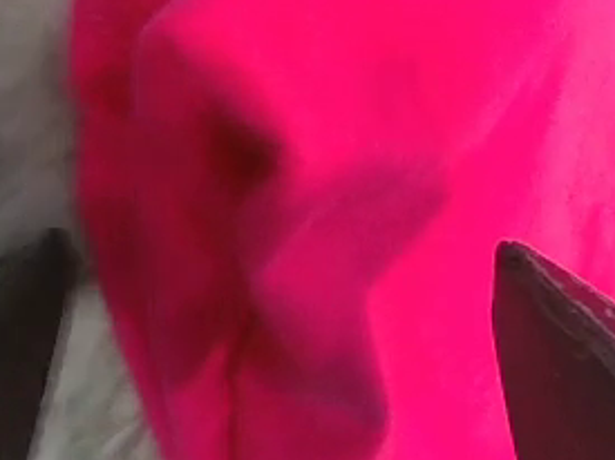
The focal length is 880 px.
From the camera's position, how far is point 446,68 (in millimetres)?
151

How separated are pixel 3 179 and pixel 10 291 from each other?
2.7 centimetres

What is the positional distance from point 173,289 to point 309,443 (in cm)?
4.0

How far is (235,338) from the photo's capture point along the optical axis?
15.4cm

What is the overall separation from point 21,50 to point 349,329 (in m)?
0.072

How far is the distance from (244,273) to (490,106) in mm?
57

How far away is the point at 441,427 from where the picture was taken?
190 mm

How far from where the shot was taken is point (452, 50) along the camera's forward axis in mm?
151

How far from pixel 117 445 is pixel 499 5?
0.112 m

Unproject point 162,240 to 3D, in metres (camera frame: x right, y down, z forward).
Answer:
(-0.024, 0.001, 0.144)

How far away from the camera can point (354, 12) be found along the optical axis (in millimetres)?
137

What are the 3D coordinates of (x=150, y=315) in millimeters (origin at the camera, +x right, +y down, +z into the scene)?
(-27, 15, 155)

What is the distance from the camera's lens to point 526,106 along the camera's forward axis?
17.7cm

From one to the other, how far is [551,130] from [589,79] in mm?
18

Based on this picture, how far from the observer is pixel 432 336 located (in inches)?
7.08

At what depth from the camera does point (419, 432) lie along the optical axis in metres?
0.185

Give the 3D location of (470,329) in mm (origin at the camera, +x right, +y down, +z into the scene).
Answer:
(35, 21, 188)

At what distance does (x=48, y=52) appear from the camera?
141 mm
